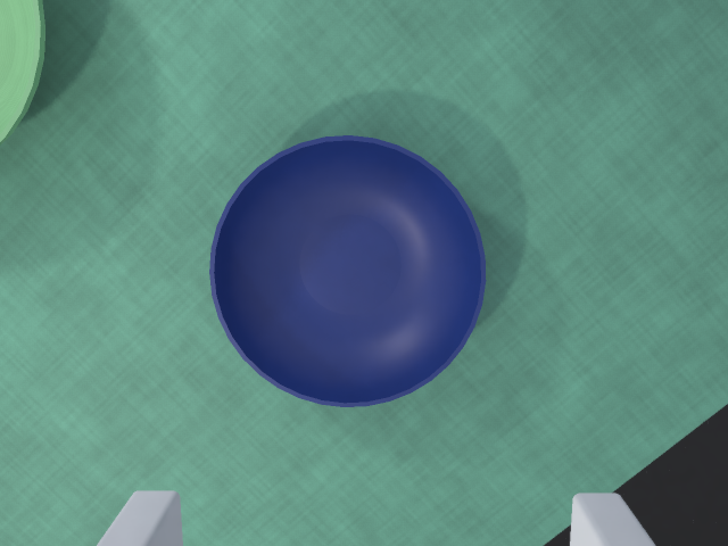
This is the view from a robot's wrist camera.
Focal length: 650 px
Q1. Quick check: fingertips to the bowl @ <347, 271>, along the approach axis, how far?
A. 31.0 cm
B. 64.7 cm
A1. A.

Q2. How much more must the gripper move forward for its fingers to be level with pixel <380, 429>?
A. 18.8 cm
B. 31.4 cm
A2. B.

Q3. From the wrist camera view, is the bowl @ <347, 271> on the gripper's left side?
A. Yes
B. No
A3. A.

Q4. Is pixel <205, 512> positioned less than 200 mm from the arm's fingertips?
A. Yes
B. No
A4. B.

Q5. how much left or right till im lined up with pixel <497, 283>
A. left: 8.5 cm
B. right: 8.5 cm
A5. B.

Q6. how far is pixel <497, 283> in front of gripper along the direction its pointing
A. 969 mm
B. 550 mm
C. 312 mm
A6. C.

